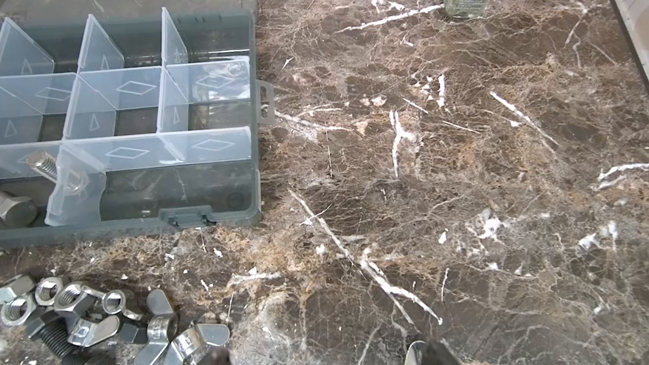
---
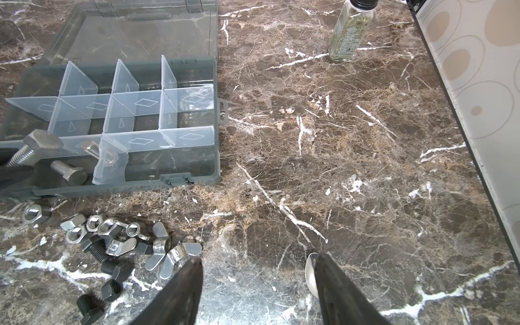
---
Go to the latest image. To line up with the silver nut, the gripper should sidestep left.
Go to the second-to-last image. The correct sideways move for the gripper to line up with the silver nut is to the left.
